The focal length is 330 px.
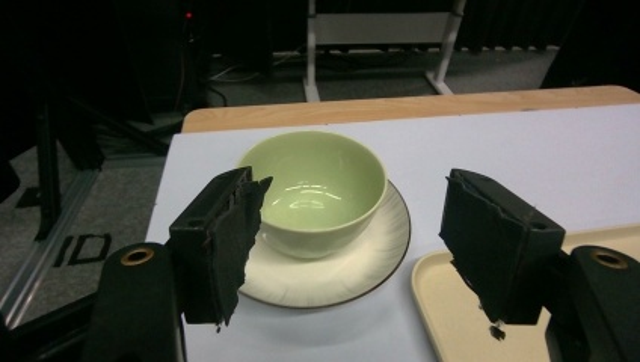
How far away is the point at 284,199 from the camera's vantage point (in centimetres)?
32.1

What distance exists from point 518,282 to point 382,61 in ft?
7.227

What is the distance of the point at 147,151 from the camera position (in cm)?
134.5

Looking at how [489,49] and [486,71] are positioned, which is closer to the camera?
[486,71]

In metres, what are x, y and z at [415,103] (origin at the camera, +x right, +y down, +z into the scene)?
(0.159, -0.129, 0.543)

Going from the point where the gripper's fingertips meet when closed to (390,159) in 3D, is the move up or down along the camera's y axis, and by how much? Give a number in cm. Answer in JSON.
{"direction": "up", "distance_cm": 3.4}

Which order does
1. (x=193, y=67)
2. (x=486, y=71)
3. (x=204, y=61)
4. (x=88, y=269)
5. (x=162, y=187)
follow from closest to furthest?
(x=162, y=187)
(x=88, y=269)
(x=193, y=67)
(x=204, y=61)
(x=486, y=71)

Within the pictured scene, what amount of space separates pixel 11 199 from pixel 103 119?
1.354ft

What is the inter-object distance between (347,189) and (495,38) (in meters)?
2.433

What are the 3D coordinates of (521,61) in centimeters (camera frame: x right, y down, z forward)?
(137.6, -82.3, 222.3)

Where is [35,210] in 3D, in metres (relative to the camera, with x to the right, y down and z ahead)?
(-0.973, 0.100, 1.110)

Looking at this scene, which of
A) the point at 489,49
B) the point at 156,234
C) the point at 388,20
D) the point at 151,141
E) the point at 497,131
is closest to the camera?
the point at 156,234

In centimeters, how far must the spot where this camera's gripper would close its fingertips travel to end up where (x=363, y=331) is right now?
16.8

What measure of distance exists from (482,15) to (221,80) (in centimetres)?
168.4

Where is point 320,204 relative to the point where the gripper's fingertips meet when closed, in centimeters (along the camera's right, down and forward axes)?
(-0.9, 1.5, 20.9)

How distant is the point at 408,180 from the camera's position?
14.52 inches

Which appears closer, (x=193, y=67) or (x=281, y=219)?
(x=281, y=219)

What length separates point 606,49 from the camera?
3.853 ft

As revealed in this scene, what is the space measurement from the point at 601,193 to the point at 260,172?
376mm

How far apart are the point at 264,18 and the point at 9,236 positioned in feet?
4.351

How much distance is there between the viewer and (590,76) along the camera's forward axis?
124.5 cm

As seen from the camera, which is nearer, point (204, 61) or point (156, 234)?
point (156, 234)

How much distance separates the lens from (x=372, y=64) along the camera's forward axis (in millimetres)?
2064

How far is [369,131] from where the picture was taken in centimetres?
43.7

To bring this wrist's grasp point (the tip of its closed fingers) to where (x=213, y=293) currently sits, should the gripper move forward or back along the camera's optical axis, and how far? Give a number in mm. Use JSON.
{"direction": "back", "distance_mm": 43}

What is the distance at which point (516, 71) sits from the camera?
6.873 feet

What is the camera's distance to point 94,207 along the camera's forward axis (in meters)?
1.137
